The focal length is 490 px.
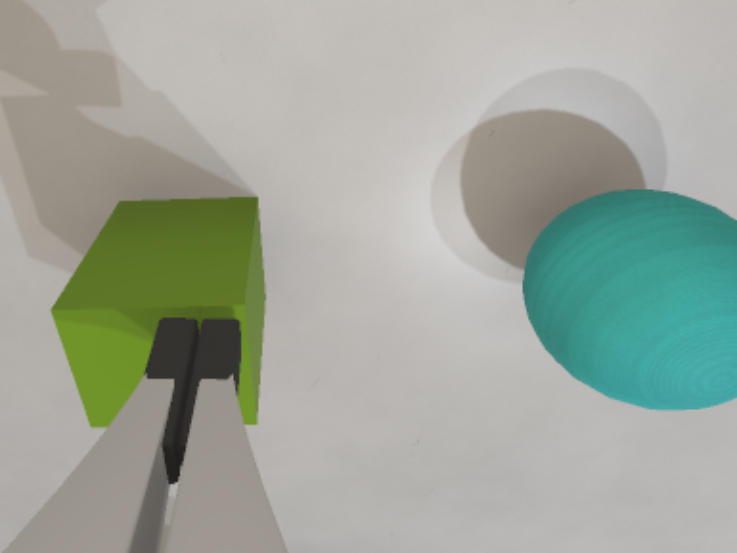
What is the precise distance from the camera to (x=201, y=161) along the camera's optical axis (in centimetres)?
16.0

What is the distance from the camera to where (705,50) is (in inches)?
6.40

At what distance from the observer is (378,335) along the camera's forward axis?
221 millimetres

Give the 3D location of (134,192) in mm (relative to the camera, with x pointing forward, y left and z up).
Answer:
(163, 85, 29)

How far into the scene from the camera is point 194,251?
0.143 metres

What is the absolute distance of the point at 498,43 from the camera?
150mm

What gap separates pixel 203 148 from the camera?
157 millimetres

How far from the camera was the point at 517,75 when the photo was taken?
158mm

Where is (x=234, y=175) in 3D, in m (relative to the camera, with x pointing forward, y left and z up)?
(0.165, 0.048, 0.035)

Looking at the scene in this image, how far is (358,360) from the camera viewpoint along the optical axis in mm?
229
